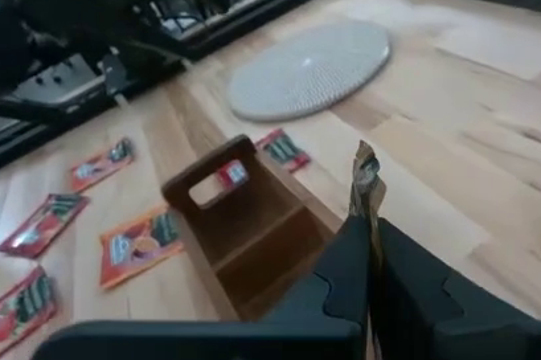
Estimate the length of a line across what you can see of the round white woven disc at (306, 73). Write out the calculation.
Real size ≈ 18.9 cm
Edge pixels: (230, 106), (388, 38)
Size in pixels = √((388 − 230)² + (106 − 38)²) = 172 px
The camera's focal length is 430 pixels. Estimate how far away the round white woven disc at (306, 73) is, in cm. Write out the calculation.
Distance from the camera = focal length × real size / size in pixels = 430 × 18.9 / 172 = 47.2 cm
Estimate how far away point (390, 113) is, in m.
0.378
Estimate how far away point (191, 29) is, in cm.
69.0
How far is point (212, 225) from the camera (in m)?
0.310
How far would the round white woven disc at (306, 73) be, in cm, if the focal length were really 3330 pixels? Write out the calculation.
Distance from the camera = focal length × real size / size in pixels = 3330 × 18.9 / 172 = 365.9 cm
